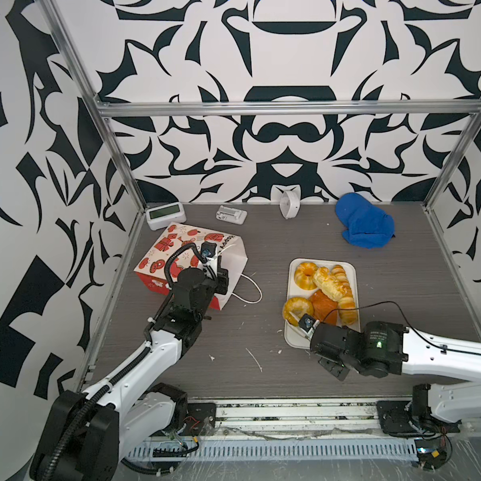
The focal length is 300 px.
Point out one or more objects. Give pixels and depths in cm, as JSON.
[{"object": "yellow fake bread bun", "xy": [306, 273], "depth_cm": 97.9}, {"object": "blue cap", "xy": [368, 226], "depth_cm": 114.1}, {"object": "white digital clock", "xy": [160, 217], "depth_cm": 112.2}, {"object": "aluminium frame base rail", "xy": [261, 431], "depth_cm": 74.1}]
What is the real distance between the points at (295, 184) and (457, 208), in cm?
59.6
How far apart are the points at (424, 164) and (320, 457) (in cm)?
100.1
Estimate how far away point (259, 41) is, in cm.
82.5
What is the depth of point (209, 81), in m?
0.90
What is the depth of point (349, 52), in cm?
84.6
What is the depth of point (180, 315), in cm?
63.5
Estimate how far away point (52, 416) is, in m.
0.41
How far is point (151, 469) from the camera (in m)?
0.68
